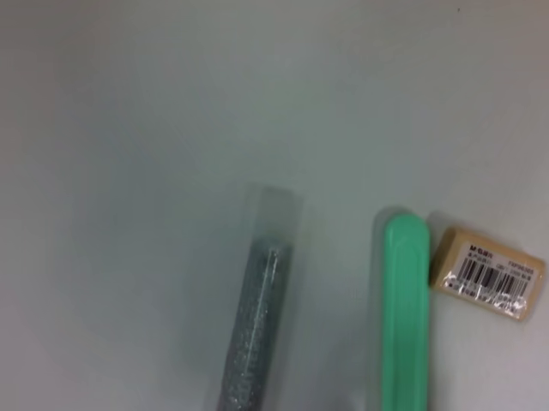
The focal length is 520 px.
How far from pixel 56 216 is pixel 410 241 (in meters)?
0.12

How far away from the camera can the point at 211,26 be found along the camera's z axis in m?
0.18

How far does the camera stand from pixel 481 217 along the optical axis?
0.595 ft

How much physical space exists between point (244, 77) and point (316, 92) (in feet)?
0.08

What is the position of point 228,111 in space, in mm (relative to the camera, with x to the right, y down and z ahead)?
(-18, -33, 180)

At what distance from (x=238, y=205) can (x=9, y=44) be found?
0.313ft

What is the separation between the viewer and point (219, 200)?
18.1cm

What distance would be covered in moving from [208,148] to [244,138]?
13 mm

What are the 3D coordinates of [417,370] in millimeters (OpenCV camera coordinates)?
(44, 52, 167)

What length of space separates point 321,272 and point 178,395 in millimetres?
66

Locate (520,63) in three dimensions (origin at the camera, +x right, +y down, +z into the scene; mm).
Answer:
(82, -49, 179)

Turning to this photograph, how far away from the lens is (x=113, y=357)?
0.18 m

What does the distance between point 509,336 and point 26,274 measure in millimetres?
170

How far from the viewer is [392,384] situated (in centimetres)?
16.7

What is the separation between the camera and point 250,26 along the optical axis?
17.9 cm

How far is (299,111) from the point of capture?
0.591 feet

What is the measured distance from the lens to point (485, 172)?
0.18 meters

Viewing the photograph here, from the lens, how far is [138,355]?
0.18 m
